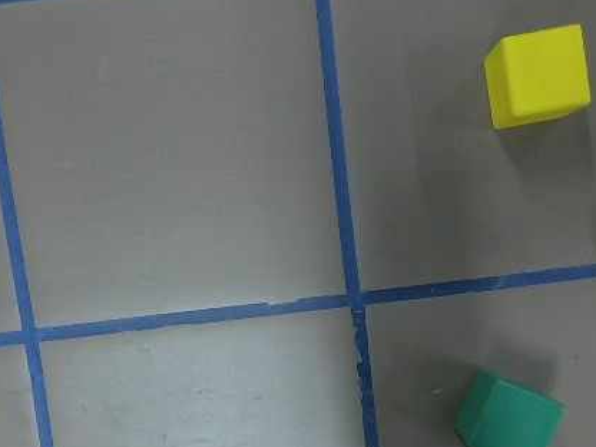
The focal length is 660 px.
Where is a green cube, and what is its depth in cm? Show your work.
Pixel: (509, 421)
Edges: (463, 402), (550, 439)
Size in the image = √((550 - 463)² + (439 - 402)²) = 95 px
True size ≈ 6.3 cm
Distance = focal length · true size / size in the image = 660 · 6.3 / 95 = 43.8 cm
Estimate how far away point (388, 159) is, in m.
0.471
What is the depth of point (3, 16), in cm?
46.5
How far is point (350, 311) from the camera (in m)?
0.483
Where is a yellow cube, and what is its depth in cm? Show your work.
Pixel: (537, 78)
Edges: (487, 85), (586, 67)
Size in the image = √((586 - 487)² + (85 - 67)²) = 101 px
True size ≈ 6.2 cm
Distance = focal length · true size / size in the image = 660 · 6.2 / 101 = 40.5 cm
